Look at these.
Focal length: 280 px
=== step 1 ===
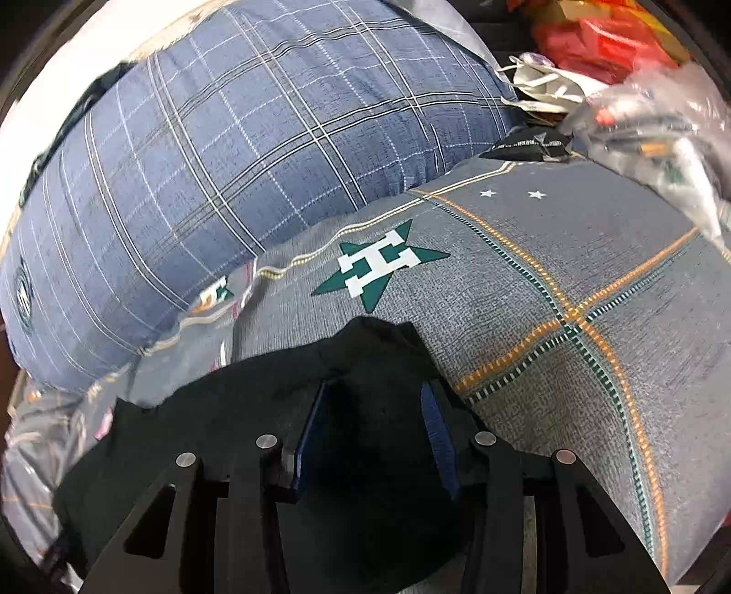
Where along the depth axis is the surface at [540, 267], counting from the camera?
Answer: about 15.5cm
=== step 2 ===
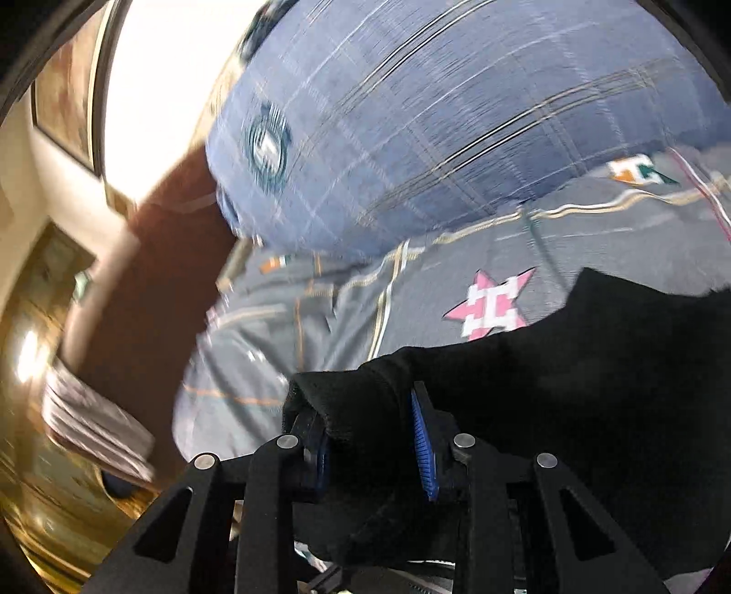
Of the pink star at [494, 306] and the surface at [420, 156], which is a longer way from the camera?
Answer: the surface at [420, 156]
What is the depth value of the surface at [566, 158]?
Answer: about 23.7cm
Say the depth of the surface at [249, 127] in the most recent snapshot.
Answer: about 39.3cm
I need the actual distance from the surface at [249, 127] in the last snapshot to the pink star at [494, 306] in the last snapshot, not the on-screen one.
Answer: about 49.6cm
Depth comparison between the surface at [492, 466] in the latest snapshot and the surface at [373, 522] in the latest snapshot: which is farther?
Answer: the surface at [373, 522] in the latest snapshot
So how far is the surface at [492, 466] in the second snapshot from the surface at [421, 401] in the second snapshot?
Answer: about 4.3cm
